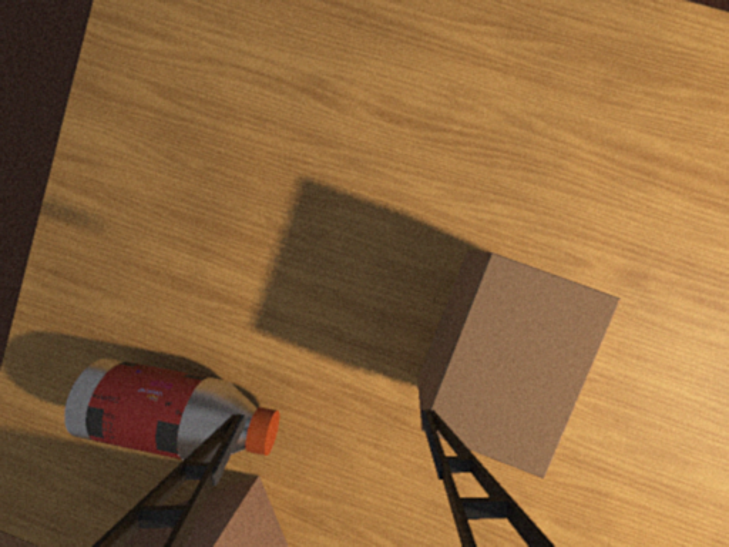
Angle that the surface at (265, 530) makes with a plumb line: 0 deg
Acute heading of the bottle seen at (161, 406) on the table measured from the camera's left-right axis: 9 deg
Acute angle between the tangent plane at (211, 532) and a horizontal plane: 90 deg
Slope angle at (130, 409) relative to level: 20 deg
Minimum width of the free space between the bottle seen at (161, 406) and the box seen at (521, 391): 10 centimetres
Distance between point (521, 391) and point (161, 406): 22 centimetres
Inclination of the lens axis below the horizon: 83 deg
